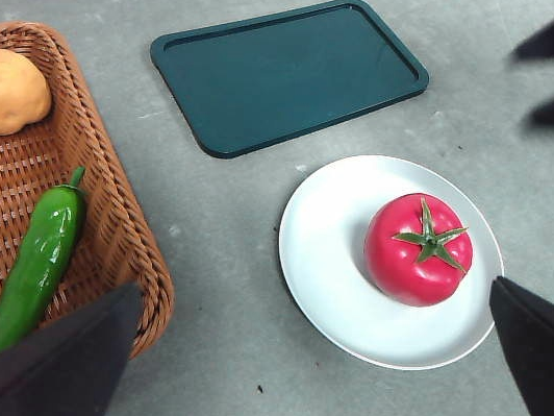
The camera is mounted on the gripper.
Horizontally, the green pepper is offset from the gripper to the left.
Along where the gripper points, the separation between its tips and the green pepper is 0.161 metres.
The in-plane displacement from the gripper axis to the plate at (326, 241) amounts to 0.006 metres to the right and 0.114 metres down.
